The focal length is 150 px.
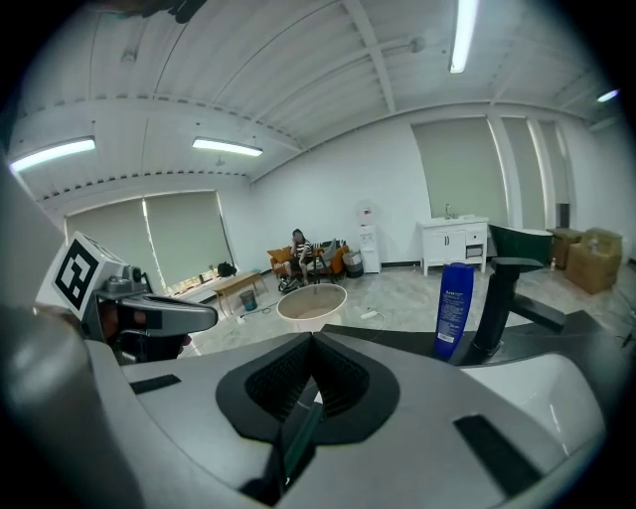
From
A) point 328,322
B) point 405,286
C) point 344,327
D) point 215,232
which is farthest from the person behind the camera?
point 215,232

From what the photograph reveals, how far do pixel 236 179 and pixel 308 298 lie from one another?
3.694m

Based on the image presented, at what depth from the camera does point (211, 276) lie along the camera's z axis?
305.9 centimetres

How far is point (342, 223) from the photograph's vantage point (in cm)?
293.4

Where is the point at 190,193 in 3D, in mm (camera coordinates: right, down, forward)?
(-2761, -1458, 2607)

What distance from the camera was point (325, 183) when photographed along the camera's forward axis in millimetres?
2854

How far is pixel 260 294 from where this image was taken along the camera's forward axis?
8.800ft

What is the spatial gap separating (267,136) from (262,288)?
2.796m

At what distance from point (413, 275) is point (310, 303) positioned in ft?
5.492

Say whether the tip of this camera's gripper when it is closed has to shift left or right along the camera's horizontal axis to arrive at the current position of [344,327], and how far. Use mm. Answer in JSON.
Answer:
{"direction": "right", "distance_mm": 90}

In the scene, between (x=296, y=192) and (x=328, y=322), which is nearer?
(x=328, y=322)

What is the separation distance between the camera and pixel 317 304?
1556mm

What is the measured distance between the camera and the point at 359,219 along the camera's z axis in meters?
2.522

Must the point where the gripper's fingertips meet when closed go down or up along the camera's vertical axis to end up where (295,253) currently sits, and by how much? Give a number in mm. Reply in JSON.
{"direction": "up", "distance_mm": 167}

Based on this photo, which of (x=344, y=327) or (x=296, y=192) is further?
(x=296, y=192)

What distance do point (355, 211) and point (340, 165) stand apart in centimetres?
94.4

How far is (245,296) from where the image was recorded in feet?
7.048

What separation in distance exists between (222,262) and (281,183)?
7.899 ft

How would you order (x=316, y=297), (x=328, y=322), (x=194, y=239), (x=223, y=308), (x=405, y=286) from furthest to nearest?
(x=194, y=239)
(x=223, y=308)
(x=405, y=286)
(x=316, y=297)
(x=328, y=322)

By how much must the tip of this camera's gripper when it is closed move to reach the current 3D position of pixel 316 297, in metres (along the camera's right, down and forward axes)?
(0.027, 0.360, 1.448)

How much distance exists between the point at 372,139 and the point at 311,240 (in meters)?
2.379

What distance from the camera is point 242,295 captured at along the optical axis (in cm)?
215.2

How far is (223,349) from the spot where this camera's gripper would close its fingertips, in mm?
1853

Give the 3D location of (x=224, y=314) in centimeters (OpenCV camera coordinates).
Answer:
(-147.2, 90.9, 214.3)

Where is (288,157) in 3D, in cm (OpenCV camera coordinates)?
(-57.5, -225.2, 293.3)

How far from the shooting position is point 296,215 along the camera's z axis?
3410 mm

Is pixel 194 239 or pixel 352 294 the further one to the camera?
pixel 194 239
